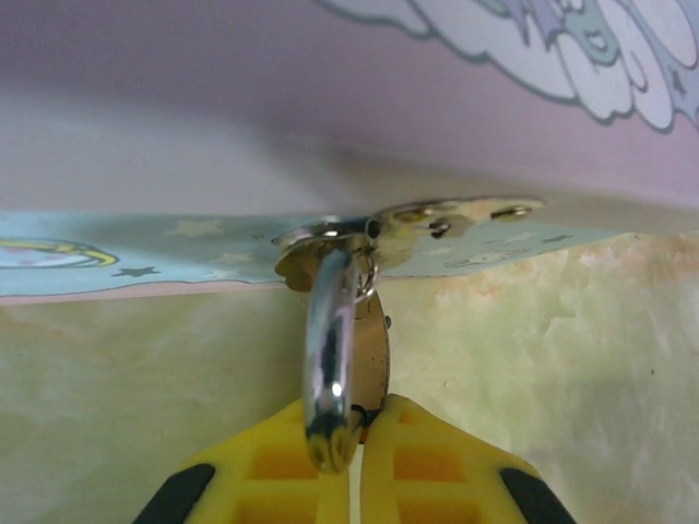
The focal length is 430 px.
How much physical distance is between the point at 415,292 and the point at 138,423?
7.9cm

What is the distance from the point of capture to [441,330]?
0.431ft

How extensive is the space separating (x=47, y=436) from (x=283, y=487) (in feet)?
0.145

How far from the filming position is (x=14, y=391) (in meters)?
0.071

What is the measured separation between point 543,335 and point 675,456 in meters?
0.112

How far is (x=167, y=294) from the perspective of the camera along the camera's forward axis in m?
0.088

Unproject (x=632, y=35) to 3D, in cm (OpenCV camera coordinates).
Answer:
(4.2, -3.3, 6.3)

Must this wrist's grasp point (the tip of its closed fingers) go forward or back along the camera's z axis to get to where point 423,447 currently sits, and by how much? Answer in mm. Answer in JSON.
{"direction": "back", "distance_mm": 25}

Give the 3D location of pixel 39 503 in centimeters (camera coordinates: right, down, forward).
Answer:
(-5.1, 4.0, 7.0)

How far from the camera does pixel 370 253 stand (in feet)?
0.216

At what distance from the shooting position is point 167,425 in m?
0.083

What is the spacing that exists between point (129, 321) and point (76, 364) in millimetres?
11

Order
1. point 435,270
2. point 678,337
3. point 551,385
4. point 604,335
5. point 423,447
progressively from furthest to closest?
point 678,337 → point 604,335 → point 551,385 → point 435,270 → point 423,447

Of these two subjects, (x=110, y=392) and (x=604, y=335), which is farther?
(x=604, y=335)

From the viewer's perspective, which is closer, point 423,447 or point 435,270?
point 423,447

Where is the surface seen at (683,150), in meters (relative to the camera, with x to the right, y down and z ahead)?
(0.052, -0.017, 0.066)

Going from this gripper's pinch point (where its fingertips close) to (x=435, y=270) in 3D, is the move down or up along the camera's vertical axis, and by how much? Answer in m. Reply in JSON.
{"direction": "up", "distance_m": 0.027}

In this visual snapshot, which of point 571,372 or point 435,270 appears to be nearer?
point 435,270

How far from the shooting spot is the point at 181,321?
8.9 centimetres

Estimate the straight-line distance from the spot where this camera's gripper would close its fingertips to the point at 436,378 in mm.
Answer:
39

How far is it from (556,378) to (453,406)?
5.7cm

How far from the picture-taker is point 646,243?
0.238 m

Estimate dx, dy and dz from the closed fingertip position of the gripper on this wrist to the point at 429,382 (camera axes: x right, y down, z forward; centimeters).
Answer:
(2.2, 0.5, 2.9)

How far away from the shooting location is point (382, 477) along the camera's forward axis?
2.39 inches

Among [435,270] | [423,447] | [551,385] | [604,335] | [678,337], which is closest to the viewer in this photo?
[423,447]

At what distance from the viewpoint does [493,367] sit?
0.141 meters
